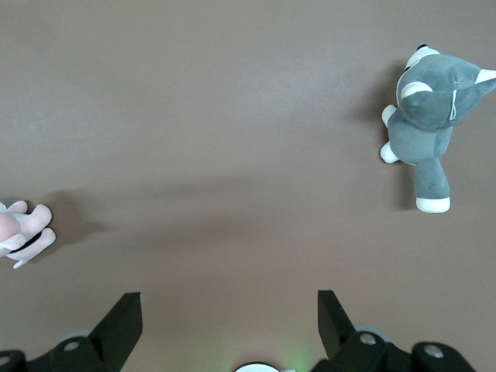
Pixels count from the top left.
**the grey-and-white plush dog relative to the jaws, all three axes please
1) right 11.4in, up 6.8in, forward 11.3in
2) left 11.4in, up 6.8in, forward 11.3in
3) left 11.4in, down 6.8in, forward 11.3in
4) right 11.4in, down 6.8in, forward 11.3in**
1

